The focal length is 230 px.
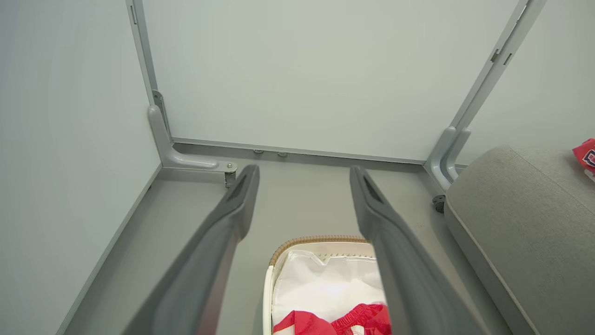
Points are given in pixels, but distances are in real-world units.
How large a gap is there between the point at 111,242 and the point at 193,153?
1.539 ft

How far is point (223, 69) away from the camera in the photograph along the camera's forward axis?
67.3cm

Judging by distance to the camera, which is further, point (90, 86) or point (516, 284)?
point (516, 284)

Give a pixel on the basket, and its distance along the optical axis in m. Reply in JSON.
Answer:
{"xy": [274, 260], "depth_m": 0.427}

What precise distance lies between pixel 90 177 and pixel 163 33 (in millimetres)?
448

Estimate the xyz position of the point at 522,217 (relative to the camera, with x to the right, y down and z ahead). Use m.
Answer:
(0.487, 0.091, 0.470)

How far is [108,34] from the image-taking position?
0.412 meters

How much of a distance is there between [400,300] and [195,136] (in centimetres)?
87.2

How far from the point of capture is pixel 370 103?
2.499 feet

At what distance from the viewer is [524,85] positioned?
73.0cm

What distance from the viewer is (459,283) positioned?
0.610 meters

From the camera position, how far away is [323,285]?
507mm

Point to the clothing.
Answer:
(336, 324)

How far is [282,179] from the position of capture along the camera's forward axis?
847mm

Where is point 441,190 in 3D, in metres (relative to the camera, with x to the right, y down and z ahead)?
(0.583, 0.060, 0.914)

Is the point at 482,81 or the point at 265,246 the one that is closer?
the point at 265,246

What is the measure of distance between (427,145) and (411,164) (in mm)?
164

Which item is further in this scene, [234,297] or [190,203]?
[190,203]

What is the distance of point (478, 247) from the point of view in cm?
56.4
